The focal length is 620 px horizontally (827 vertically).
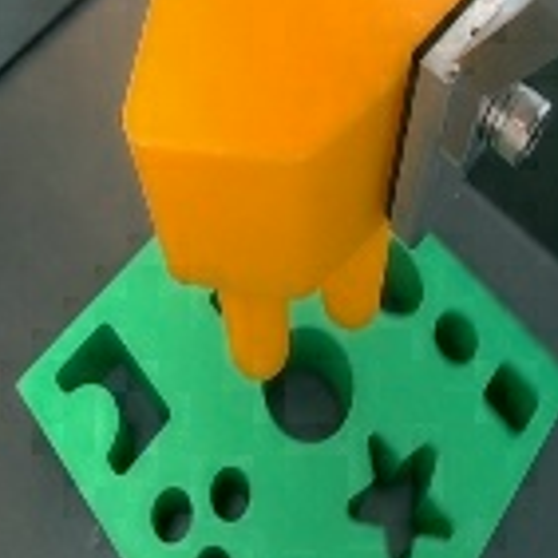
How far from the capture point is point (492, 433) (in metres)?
0.354

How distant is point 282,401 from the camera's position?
0.402m

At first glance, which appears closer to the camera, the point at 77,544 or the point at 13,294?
the point at 77,544

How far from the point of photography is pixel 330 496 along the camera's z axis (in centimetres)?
34.0

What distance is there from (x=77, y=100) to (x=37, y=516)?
23.8 centimetres

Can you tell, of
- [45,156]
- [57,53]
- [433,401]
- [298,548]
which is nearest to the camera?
[298,548]

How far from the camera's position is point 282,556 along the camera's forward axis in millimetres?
329

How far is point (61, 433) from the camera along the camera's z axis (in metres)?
0.347

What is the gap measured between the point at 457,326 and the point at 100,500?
22.2 centimetres

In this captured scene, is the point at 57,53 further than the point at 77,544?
Yes

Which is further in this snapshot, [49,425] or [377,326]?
[377,326]

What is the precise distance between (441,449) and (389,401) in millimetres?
33

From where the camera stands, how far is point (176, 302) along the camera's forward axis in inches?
14.75

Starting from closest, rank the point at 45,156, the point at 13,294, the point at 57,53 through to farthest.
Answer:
the point at 13,294 < the point at 45,156 < the point at 57,53

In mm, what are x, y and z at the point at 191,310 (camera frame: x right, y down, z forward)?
(-52, 14, 373)

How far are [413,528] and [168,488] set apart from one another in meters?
0.146

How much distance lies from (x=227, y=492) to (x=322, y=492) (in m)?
0.062

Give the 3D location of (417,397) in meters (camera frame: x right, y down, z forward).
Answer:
(0.079, 0.050, 0.359)

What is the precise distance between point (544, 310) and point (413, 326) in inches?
4.72

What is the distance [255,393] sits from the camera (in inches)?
14.06

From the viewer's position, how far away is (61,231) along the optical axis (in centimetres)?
44.4

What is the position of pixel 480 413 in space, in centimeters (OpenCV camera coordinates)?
(11.4, 5.7, 35.7)

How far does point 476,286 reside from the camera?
15.11 inches
